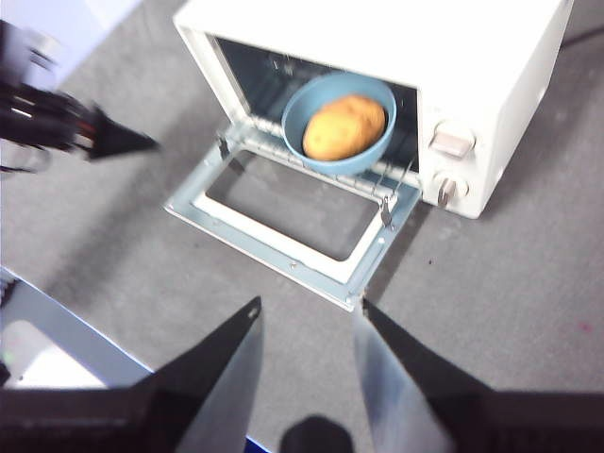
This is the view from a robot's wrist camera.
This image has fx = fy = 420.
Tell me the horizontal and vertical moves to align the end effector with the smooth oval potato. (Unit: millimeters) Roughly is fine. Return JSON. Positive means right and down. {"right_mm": 38, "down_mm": -9}
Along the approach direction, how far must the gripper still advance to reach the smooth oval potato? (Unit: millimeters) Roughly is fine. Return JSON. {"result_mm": 326}
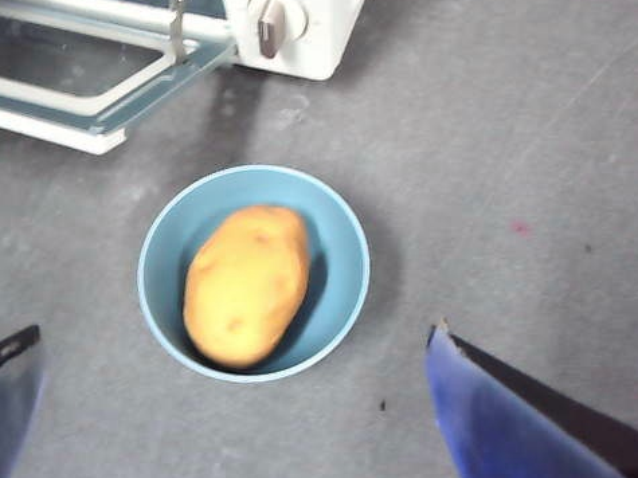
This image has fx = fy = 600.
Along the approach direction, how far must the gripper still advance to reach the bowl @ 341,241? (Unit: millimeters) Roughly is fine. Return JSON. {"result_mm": 193}
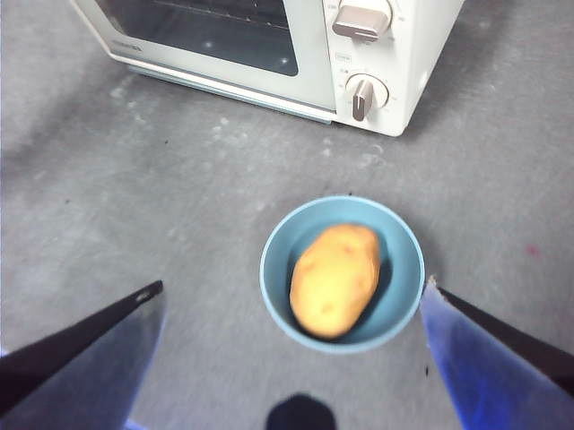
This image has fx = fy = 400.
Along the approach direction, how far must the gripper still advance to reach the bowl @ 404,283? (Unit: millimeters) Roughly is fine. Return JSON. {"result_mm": 158}
